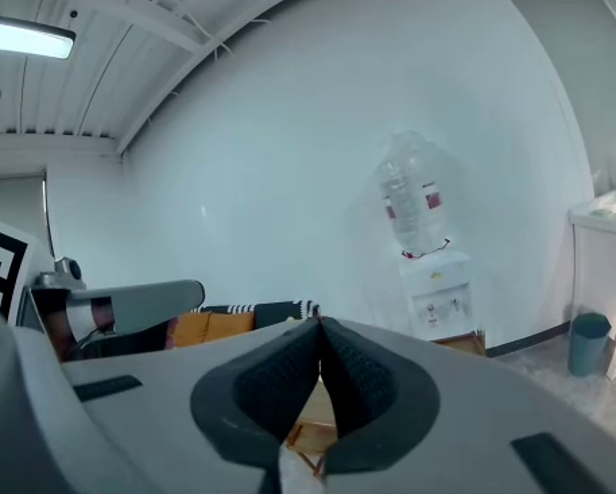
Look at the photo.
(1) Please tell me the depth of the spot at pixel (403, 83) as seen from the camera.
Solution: 81.4 cm
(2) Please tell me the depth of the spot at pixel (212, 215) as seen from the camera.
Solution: 159.5 cm
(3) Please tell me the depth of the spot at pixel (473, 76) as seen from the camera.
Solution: 64.4 cm
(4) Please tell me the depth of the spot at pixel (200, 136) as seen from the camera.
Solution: 150.4 cm
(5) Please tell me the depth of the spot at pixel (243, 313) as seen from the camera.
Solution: 155.0 cm
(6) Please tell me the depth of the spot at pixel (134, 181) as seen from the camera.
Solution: 218.8 cm
